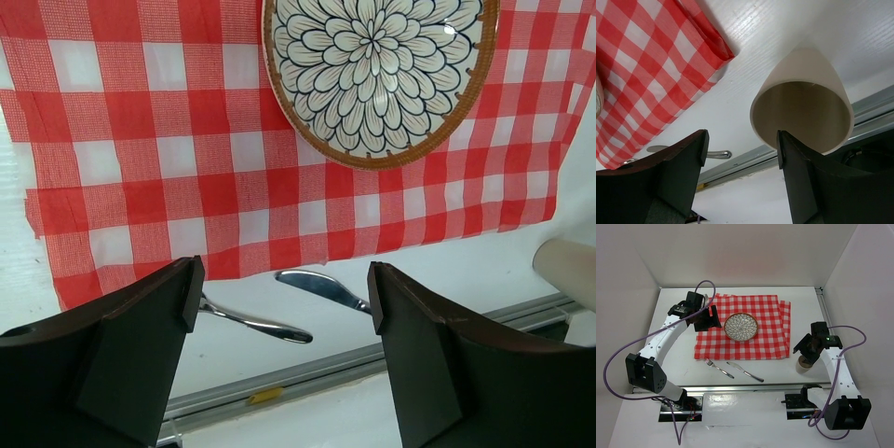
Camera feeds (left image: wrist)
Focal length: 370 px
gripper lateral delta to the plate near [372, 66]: 6.7 centimeters right
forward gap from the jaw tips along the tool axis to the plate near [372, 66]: 21.9 centimeters
